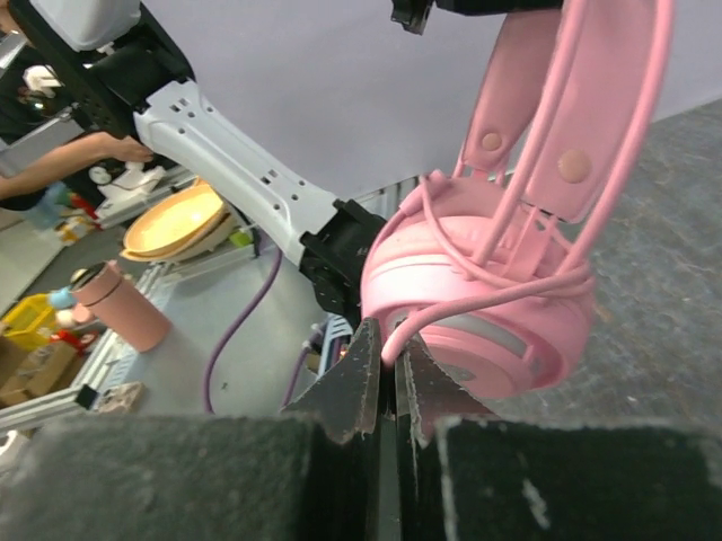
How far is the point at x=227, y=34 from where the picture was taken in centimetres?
65.7 cm
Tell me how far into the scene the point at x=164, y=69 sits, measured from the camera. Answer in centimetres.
44.8 cm
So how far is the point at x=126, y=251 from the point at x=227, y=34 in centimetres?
44.1 cm
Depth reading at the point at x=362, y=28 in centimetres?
63.2 cm
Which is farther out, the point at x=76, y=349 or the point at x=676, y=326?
the point at x=76, y=349
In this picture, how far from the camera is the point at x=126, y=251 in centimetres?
89.9 cm
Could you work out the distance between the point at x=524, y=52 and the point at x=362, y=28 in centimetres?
43.6 cm
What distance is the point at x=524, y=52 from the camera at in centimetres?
25.3 cm
